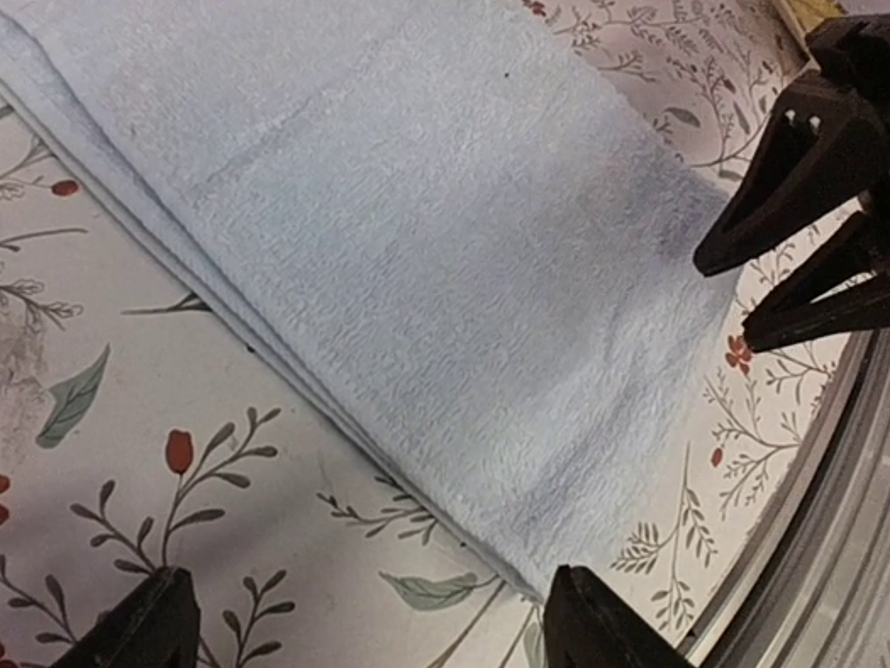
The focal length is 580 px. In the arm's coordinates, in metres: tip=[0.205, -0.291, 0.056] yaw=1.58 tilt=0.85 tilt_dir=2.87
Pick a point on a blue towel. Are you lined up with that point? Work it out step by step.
Blue towel: pixel (404, 192)
Where the gripper would land if lowered vertically: (314, 573)
Offset right in the image ≈ 0.022 m
Offset up in the image ≈ 0.110 m
Image right, in the arm's axes = (cos(yaw), sin(yaw)) = (cos(1.58), sin(1.58)) = (-0.009, 1.000)
Image up, in the arm's axes = (-sin(yaw), cos(yaw)) = (-1.000, -0.009)
Move = offset right * image right + offset up * image up = 0.022 * (-0.009, 1.000) + 0.110 * (-1.000, -0.009) = (-0.110, 0.021) m
Goal = tip + move = (0.205, -0.291) + (-0.110, 0.021) = (0.095, -0.270) m
Length of the move = sqrt((-0.110)^2 + 0.021^2) = 0.112 m
Lined up (within 0.02 m)? 0.112 >= 0.02, so no
